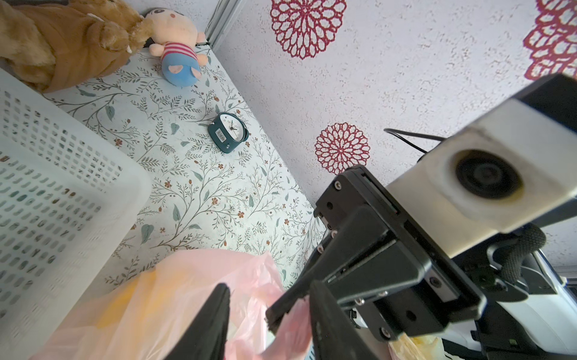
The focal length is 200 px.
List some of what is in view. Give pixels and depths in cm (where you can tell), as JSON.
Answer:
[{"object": "yellowish tint", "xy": [125, 299]}, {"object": "teal alarm clock", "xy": [230, 132], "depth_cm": 49.2}, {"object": "back wall", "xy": [397, 66], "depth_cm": 46.8}, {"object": "pink strip", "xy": [297, 324]}]

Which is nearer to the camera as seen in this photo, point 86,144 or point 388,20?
point 86,144

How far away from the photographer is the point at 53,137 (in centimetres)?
25.8

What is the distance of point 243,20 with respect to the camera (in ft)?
2.03

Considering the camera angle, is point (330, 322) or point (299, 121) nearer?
point (330, 322)

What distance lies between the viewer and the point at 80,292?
0.22 m

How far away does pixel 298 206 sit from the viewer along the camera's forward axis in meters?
0.65

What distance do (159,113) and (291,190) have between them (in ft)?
1.34

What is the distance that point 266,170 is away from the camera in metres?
0.60

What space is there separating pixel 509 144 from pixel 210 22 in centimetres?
75.5

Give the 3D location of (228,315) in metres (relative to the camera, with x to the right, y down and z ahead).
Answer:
(-0.021, 0.060, 0.093)

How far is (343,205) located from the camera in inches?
5.60

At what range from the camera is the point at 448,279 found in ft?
0.35

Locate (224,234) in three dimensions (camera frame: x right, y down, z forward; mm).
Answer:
(-113, 117, 452)

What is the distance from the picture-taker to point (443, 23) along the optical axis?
0.40 m

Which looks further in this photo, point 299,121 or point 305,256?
point 299,121

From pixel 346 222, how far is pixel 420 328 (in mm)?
68

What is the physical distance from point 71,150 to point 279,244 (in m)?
0.45
